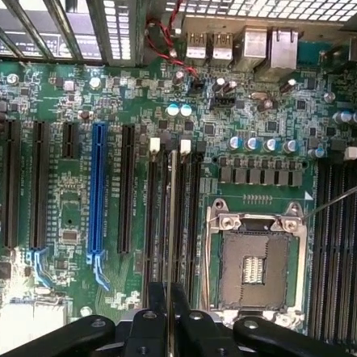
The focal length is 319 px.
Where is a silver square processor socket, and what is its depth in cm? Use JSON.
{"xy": [253, 268], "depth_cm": 23.1}
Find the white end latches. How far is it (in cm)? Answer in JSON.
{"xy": [185, 145], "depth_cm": 21.0}
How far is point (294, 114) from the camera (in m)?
0.23
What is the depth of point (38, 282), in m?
0.23
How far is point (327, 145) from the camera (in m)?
0.23
